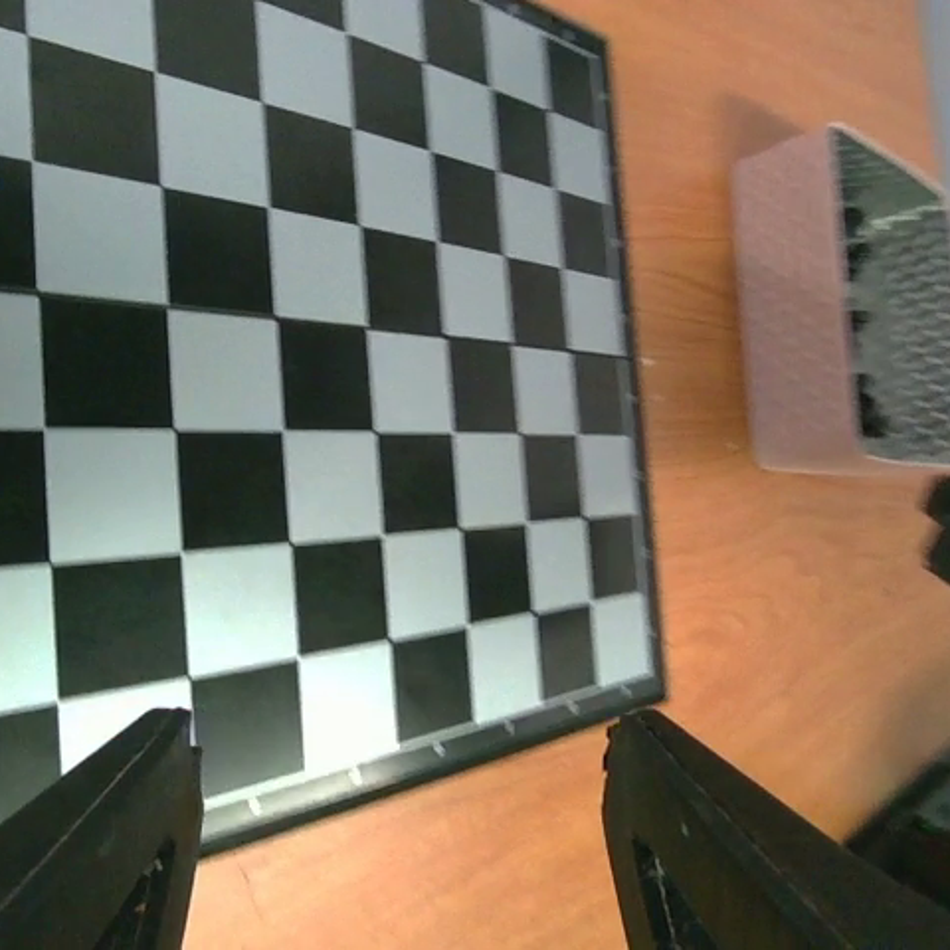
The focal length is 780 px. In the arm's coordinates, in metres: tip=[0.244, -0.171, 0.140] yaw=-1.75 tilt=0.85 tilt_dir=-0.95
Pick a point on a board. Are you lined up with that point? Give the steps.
Board: pixel (222, 396)
Where the gripper would land if lowered vertically: (111, 674)
Offset right in the picture ≈ 0.026 m
Offset up in the picture ≈ 0.072 m
Picture right, in the arm's axes = (cos(yaw), sin(yaw)) = (cos(-1.75), sin(-1.75)) = (-0.178, -0.984)
Picture up, in the arm's axes = (-sin(yaw), cos(yaw)) = (0.984, -0.178)
Move = offset right × picture right + offset up × picture up = 0.026 × (-0.178, -0.984) + 0.072 × (0.984, -0.178) = (0.066, -0.038) m
Target = tip + move = (0.244, -0.171) + (0.066, -0.038) = (0.310, -0.209) m
Length of the move = √(0.066² + (-0.038)²) = 0.076 m
Lined up (within 0.02 m)? 0.076 ≥ 0.02, so no
